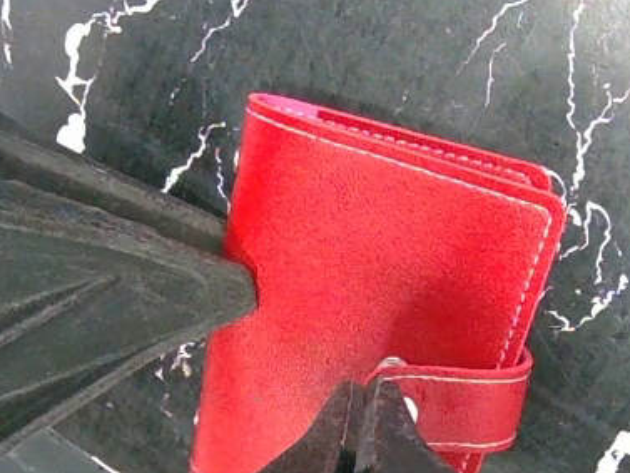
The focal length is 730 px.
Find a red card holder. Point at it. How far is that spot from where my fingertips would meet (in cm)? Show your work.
Where the fingertips would meet: at (363, 398), depth: about 14.9 cm
Red card holder: at (393, 233), depth: about 16.0 cm
Forward = object depth - fingertip depth = 16.0 - 14.9 = 1.1 cm
Right of the fingertips: about 0.6 cm
Down from the fingertips: about -3.5 cm
Total distance = sqrt(forward^2 + right^2 + down^2) = sqrt(1.1^2 + 0.6^2 + (-3.5)^2) = 3.7 cm
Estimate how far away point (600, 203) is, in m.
0.163
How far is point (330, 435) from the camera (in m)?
0.108
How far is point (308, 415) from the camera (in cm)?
17.9
